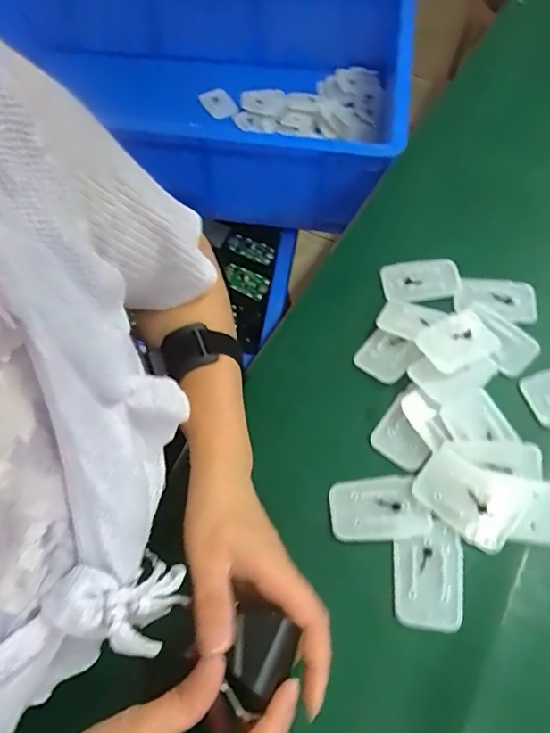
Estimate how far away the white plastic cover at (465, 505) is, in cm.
35.3
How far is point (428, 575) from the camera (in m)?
0.333
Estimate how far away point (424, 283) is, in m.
0.465
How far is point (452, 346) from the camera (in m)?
0.415
